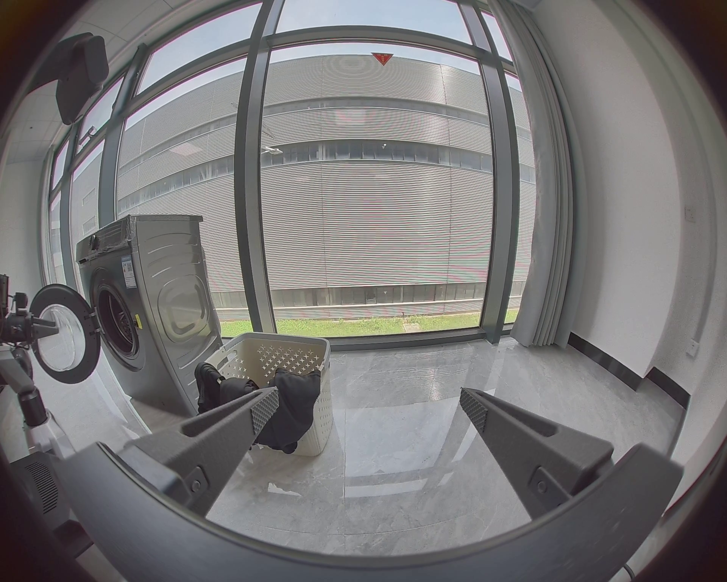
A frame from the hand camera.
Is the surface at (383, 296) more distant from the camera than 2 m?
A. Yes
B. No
B.

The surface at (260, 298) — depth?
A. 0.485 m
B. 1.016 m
B.

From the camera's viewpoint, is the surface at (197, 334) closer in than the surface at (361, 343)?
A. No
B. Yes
B.

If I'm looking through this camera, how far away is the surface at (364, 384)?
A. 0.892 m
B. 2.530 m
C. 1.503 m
A.

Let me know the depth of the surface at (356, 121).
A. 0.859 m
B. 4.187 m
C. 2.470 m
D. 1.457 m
A.

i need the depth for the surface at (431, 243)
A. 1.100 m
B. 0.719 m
A.

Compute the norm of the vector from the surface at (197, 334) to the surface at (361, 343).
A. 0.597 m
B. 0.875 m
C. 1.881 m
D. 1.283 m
B.

